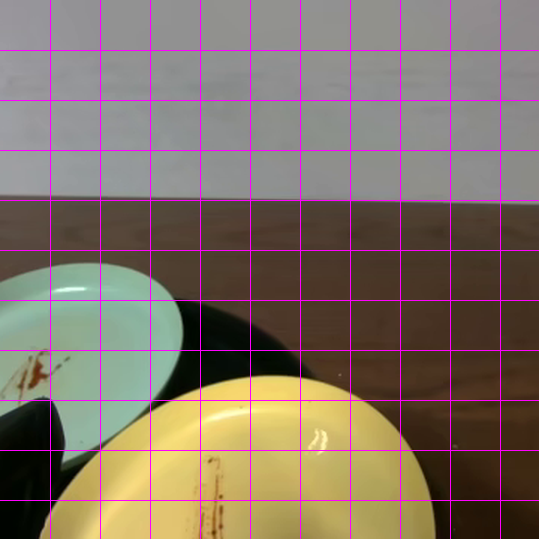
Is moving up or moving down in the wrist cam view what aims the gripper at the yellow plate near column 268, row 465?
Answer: Down from the camera's view.
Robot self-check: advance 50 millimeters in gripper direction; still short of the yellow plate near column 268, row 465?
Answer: yep
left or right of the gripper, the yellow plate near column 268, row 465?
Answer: Pretty sure it's left.
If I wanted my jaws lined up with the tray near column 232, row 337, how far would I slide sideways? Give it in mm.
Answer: My estimate is 50 millimeters left.
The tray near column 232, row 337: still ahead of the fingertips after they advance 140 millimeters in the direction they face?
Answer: yep
